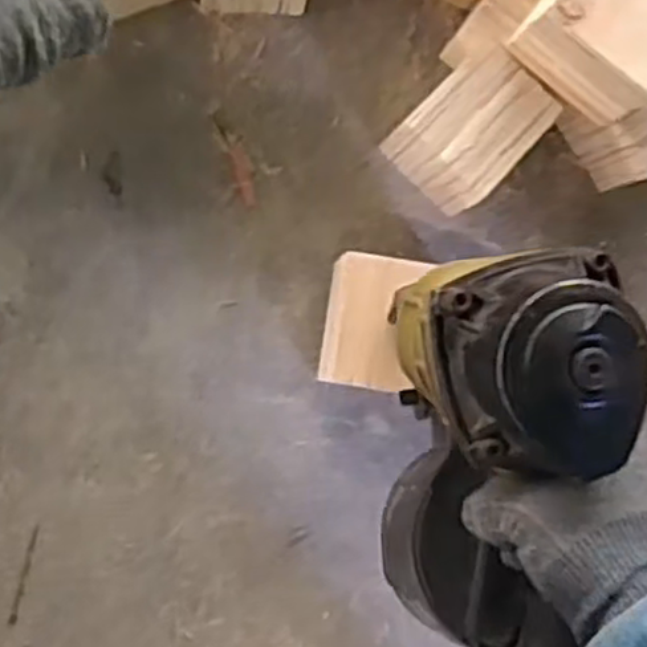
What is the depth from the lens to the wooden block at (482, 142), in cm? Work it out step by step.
Edge pixels: (415, 187), (529, 73)
Real size across the view: about 12.2 cm
Size in the image = sqrt((529 - 415)^2 + (187 - 73)^2) = 161 px
Focal length: about 950 px
Distance from the camera = focal length * real size / size in the image = 950 * 12.2 / 161 = 72.0 cm
